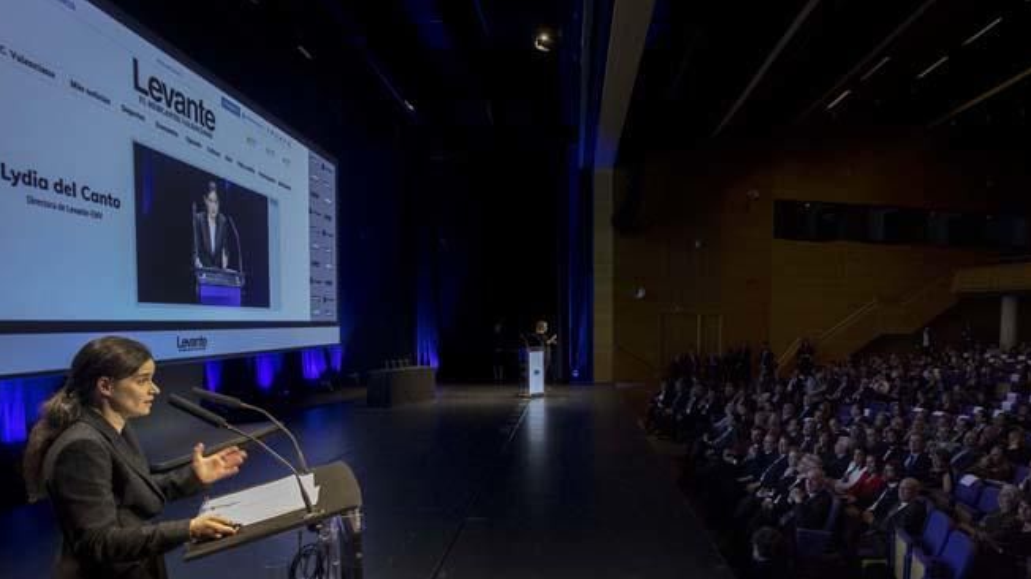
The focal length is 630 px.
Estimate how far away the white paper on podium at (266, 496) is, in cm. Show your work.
Endpoints: (201, 514), (315, 479)
Physical size ≈ 24.5 cm
Size in pixels = √((315 - 201)² + (514 - 479)²) = 119 px
Depth = focal length × physical size / size in pixels = 630 × 24.5 / 119 = 129.7 cm
